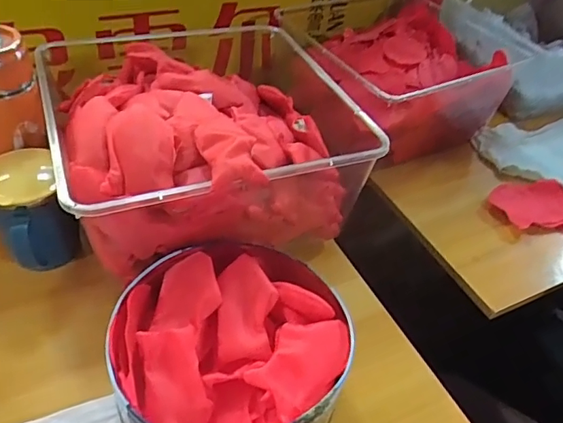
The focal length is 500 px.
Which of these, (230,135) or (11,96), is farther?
(11,96)

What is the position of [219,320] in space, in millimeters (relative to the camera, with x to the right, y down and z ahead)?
(-53, 94, 433)

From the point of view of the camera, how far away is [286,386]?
0.37m

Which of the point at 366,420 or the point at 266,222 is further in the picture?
the point at 266,222

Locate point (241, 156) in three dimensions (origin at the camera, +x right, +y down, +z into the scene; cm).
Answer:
(-3.4, -4.6, 42.2)

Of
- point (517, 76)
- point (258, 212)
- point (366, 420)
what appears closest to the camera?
point (366, 420)

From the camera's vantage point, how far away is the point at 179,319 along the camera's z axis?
16.84 inches

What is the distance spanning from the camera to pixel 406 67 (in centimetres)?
76.7

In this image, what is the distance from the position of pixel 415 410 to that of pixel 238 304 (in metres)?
0.18

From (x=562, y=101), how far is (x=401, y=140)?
36.6 centimetres

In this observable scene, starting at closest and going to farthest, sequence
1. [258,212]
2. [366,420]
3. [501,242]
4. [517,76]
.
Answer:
[366,420] < [258,212] < [501,242] < [517,76]

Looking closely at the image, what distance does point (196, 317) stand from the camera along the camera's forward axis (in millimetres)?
427

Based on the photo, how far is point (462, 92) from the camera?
712mm

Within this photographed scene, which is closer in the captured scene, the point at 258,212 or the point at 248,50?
the point at 258,212

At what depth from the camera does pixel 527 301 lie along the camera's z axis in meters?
0.57

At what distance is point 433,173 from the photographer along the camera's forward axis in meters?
0.74

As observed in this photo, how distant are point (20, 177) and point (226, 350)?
0.25m

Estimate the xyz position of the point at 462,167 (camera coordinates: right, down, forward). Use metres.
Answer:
(0.277, -0.066, 0.762)

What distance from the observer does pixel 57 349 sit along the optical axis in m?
0.46

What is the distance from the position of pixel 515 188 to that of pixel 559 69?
24.2 centimetres

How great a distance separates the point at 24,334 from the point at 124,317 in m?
0.14

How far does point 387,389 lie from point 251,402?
128 mm

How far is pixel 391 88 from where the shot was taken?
75.1 centimetres
